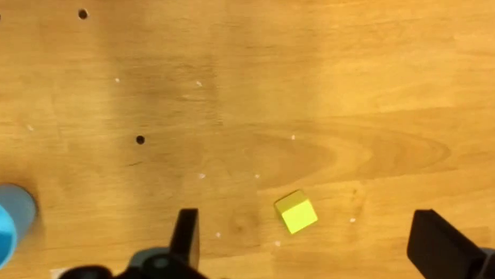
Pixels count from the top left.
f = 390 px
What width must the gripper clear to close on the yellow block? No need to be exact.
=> About 4 centimetres.
